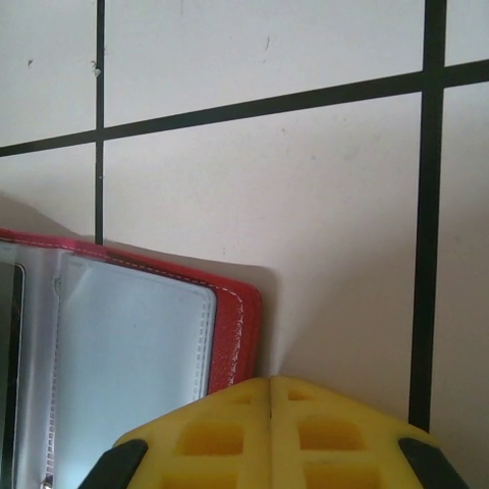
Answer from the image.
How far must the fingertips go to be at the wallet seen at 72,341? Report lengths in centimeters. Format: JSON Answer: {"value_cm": 7.0}
